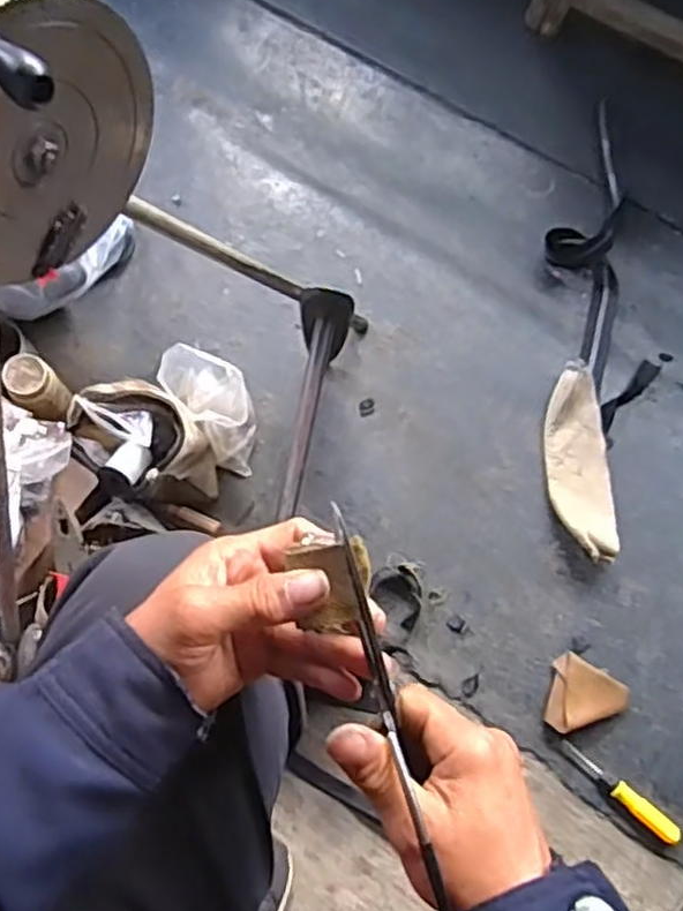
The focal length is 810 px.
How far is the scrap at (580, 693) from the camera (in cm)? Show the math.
Opposite edges: (547, 693), (629, 693)
Physical size ≈ 8.1 cm
Apparent size = 629 − 547 = 82 px
Depth = focal length × physical size ÷ apparent size = 810 × 8.1 ÷ 82 = 80.0 cm
